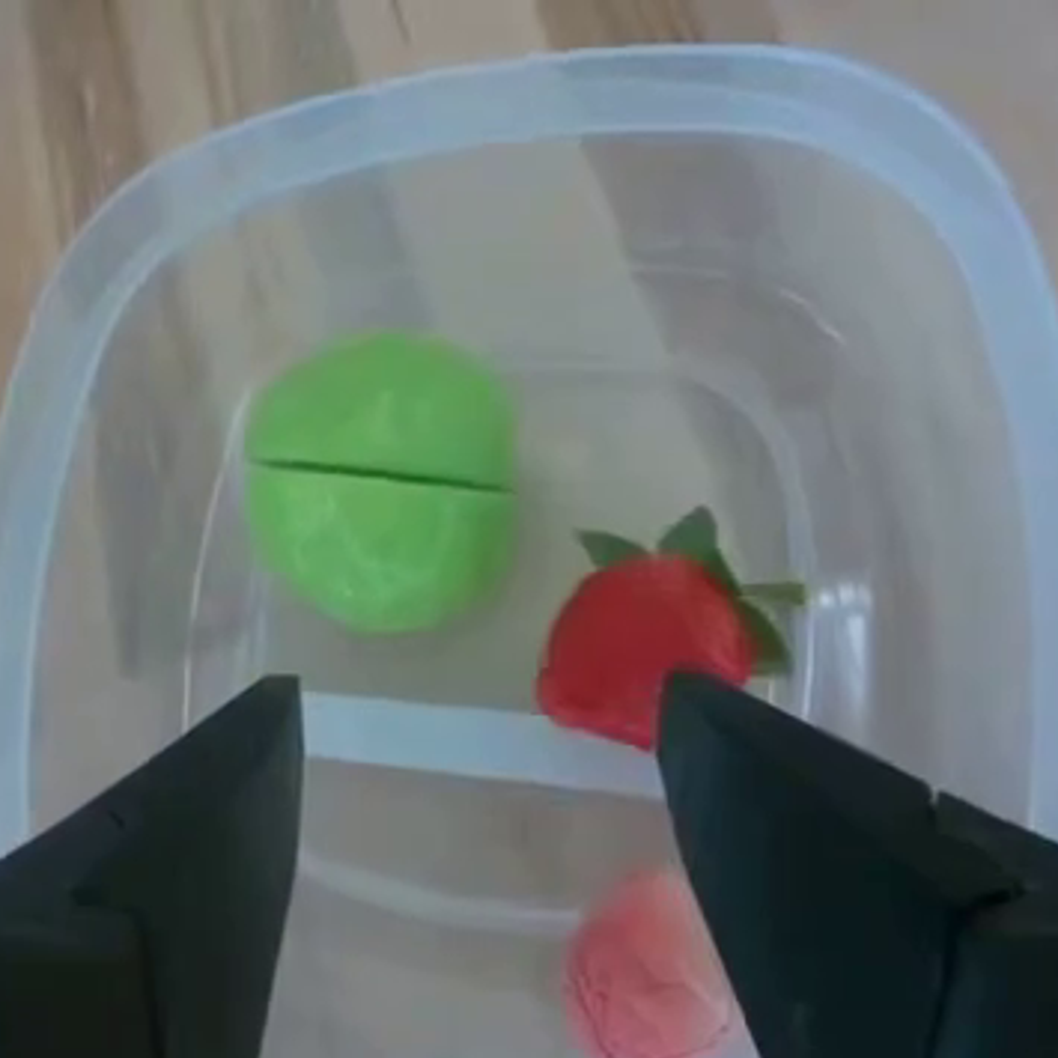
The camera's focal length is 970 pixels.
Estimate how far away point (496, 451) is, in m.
0.157
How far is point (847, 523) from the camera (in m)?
0.169
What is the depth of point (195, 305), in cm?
23.2
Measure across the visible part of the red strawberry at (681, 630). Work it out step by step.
True span ≈ 4.0 cm
Edges: (569, 597), (791, 664)
Span in pixels = √((791 − 569)² + (664 − 597)²) = 232 px
